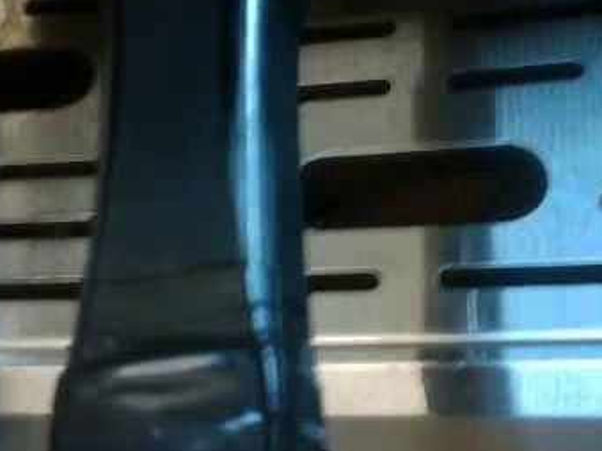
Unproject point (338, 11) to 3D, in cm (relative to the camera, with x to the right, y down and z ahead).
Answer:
(0.9, -4.9, 25.6)

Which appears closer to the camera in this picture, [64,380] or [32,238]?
[64,380]

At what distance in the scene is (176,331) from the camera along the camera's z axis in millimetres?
113

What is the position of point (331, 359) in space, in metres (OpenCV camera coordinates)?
(0.006, 0.027, 0.219)

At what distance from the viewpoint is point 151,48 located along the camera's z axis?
130 millimetres

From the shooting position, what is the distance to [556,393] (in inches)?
8.04

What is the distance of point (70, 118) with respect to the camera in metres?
0.265

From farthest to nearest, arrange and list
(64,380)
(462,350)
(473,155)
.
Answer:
(473,155)
(462,350)
(64,380)

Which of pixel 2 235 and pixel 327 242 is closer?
pixel 327 242

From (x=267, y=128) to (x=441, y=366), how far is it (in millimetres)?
100

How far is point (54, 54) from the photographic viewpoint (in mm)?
277

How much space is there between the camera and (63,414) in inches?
4.44

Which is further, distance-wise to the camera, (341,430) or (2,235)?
(2,235)

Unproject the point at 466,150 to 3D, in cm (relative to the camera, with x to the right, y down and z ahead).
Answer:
(3.5, -1.6, 23.1)

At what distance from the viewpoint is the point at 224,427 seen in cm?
10.7

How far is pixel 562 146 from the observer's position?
224mm

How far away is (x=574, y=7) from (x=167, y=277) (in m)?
0.152

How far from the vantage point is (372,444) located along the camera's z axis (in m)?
0.225

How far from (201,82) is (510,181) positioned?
11.6 centimetres

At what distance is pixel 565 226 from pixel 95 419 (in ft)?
0.426

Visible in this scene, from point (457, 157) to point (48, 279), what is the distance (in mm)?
95

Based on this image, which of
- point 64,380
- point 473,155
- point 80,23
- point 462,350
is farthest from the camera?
point 80,23
